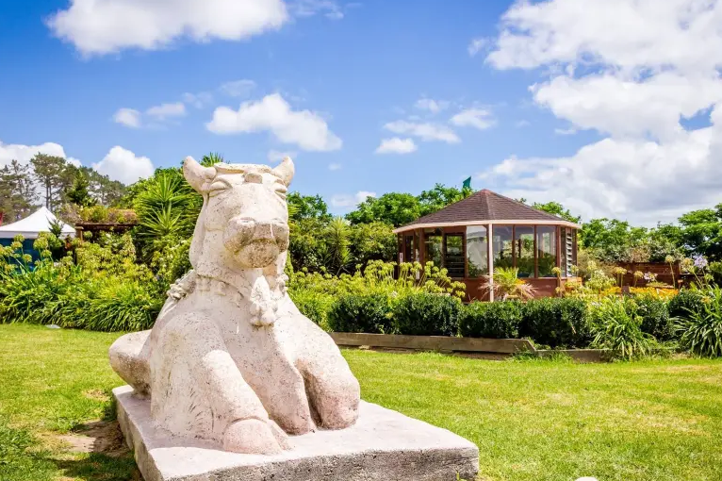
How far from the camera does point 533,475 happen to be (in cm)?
412

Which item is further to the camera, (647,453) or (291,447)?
(647,453)

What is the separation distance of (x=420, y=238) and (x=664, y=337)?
461 inches

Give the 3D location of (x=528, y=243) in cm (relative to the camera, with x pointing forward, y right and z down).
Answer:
(1947, 505, 10)

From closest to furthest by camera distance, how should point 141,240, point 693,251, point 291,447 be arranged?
point 291,447 < point 141,240 < point 693,251

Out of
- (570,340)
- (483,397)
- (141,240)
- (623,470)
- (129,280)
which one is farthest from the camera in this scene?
(141,240)

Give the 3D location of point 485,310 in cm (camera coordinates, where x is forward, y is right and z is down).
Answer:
(1013, 197, 111)

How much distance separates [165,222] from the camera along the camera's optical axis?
58.3ft

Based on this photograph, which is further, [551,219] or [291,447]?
[551,219]

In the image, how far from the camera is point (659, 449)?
15.8 feet

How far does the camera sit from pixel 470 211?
20353 millimetres

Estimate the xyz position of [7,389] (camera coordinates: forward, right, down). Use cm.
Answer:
(694, -386, 162)

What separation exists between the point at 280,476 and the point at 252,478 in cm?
15

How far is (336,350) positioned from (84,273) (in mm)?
12412

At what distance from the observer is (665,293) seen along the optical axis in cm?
1178

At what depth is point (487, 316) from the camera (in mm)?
10072

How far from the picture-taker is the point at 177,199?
1858 centimetres

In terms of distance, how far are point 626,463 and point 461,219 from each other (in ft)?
52.3

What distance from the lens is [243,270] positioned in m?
4.02

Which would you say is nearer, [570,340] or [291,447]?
[291,447]

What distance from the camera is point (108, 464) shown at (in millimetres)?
4474

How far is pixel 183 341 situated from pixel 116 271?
12.7 meters

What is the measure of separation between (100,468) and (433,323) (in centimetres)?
685
